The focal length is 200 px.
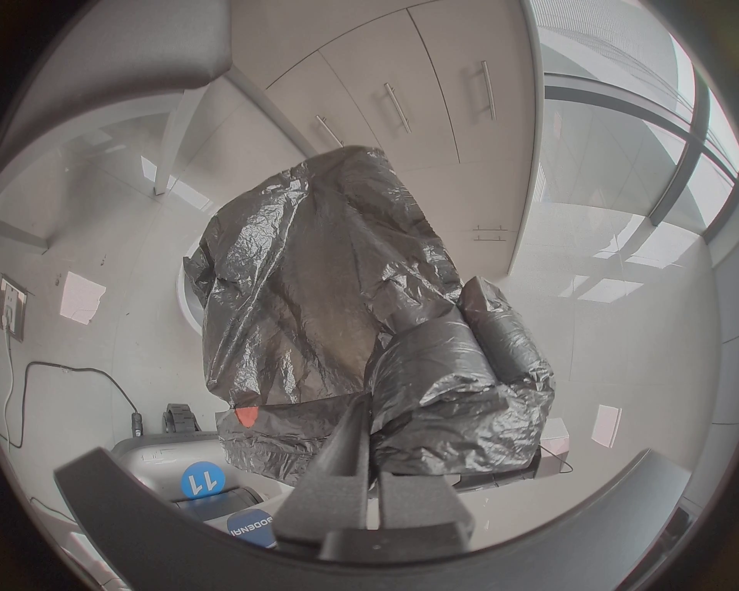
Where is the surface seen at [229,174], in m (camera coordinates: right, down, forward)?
(-0.413, -0.358, 0.455)

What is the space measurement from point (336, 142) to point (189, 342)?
2.432 ft

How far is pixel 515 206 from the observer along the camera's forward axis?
0.584 m

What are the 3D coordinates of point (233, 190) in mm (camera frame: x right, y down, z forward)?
(-404, -317, 480)

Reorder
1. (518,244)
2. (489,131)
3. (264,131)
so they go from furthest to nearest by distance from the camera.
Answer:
(518,244), (264,131), (489,131)

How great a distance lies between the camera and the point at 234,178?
1.545 ft

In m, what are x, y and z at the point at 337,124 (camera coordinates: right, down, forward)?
(-0.094, -0.513, 0.477)

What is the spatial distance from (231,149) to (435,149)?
0.611 metres

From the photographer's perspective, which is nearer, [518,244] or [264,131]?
[264,131]

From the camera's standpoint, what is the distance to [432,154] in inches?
20.15

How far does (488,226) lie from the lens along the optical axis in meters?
0.734

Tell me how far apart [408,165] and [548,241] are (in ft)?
3.469

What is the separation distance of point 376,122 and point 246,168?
41.7 centimetres

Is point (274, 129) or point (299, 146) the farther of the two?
point (299, 146)

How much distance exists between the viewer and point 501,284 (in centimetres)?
103.3

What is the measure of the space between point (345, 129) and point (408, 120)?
0.192 metres

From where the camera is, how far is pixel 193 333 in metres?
0.425

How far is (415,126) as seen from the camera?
0.436m

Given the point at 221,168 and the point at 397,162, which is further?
the point at 397,162

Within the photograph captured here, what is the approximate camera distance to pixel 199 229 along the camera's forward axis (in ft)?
1.367

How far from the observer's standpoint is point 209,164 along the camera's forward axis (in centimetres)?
39.8

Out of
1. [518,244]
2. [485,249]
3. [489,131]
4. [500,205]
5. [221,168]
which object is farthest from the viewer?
[485,249]

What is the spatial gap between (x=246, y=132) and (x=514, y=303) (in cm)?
143.1
